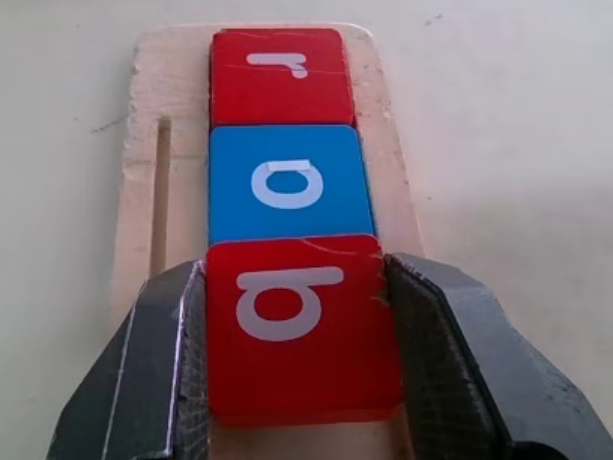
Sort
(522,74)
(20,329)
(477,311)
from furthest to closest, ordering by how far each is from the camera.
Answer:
(522,74)
(20,329)
(477,311)

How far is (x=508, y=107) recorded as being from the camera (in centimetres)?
15.7

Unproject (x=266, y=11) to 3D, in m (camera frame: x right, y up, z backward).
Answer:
(-0.012, 0.064, -0.174)

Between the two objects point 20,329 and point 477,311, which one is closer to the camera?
point 477,311

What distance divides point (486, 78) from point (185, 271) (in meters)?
0.106

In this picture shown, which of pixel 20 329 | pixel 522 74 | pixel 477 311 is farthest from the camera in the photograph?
pixel 522 74

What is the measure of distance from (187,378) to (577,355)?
3.28 inches

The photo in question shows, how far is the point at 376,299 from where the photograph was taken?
10.0cm

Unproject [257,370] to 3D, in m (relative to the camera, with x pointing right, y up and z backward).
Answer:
(-0.008, -0.022, -0.092)

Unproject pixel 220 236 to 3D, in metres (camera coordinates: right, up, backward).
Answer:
(-0.016, -0.001, -0.107)

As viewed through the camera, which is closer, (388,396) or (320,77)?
(388,396)

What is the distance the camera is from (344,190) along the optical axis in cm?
12.2

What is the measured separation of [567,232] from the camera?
136 millimetres

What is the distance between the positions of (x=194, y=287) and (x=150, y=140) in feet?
0.176

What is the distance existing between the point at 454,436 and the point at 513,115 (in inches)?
4.19

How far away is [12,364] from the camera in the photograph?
0.346 ft

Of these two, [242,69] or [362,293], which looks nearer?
[362,293]

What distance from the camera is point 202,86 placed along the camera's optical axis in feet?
0.474

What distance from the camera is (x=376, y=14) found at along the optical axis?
6.93 inches

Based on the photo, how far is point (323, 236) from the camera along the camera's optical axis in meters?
0.107

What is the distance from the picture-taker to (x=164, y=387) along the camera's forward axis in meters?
0.065

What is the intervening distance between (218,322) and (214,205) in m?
0.027

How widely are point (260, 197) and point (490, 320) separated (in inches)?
2.15
